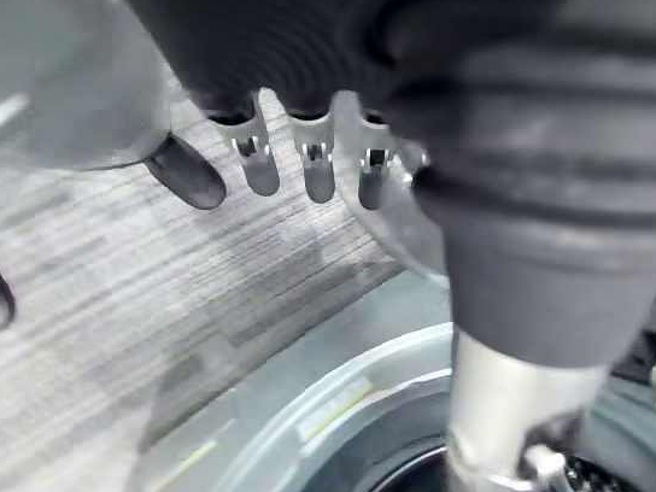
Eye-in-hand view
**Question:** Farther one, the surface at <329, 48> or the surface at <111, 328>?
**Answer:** surface at <111, 328>

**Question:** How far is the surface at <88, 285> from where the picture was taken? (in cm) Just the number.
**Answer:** 54.9

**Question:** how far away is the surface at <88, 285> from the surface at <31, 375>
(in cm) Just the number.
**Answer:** 14.7

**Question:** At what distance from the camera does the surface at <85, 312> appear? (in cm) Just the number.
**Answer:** 55.1

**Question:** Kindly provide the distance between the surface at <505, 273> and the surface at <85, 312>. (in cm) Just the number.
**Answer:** 62.5

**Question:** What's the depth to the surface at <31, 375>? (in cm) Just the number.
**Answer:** 53.8

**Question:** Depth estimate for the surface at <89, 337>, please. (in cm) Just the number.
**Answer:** 55.4

